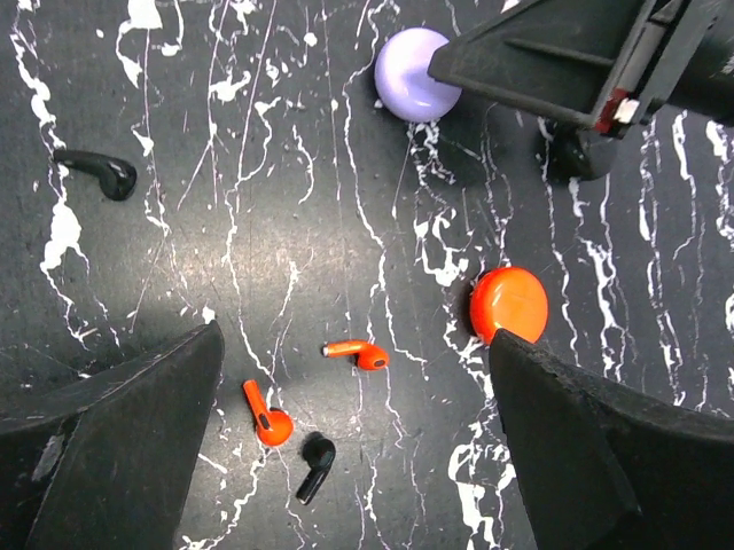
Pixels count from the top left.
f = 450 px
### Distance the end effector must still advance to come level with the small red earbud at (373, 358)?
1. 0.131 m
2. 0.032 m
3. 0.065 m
2

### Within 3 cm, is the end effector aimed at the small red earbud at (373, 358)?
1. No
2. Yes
1

